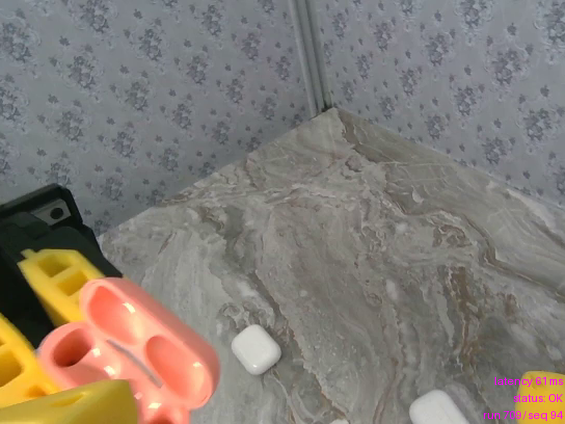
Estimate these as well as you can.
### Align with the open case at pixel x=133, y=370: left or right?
Should be left.

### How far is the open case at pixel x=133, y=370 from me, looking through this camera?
About 0.141 m from the camera.

